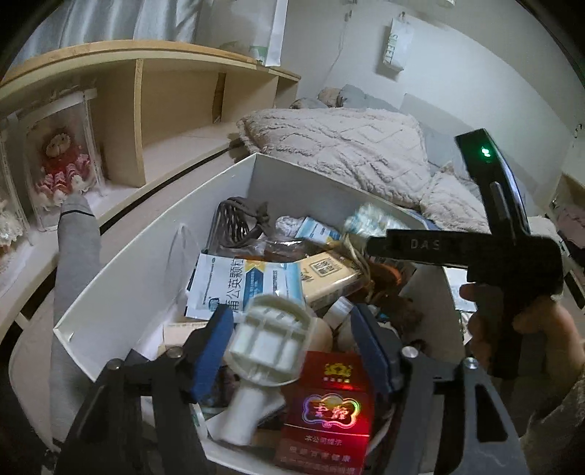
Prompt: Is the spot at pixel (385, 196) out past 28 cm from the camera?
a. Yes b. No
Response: a

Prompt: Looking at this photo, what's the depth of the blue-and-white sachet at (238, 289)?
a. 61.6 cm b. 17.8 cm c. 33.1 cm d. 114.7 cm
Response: b

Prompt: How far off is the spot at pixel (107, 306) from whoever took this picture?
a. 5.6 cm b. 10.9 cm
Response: b

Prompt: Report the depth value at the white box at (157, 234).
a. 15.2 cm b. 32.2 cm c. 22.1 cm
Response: a

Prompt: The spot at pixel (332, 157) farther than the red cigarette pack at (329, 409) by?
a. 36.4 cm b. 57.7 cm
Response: a

